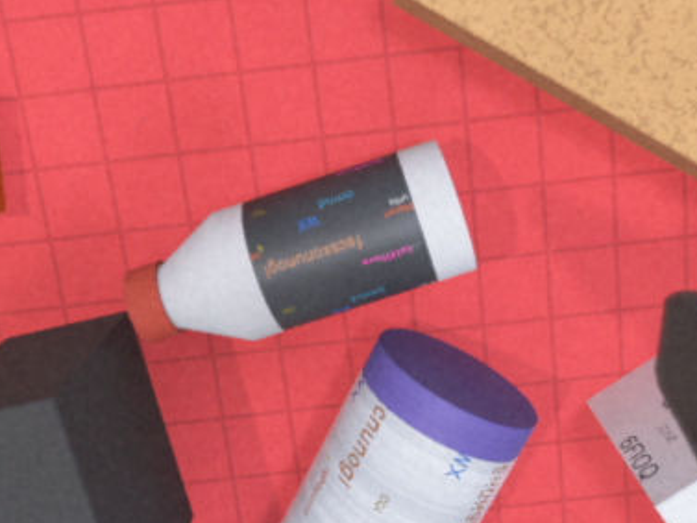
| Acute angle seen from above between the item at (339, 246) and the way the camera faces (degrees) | 70 degrees |
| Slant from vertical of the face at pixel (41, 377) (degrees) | 0 degrees |
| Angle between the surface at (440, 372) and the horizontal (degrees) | 90 degrees |
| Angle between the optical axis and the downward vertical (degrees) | 15 degrees |
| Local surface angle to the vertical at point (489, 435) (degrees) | 72 degrees |
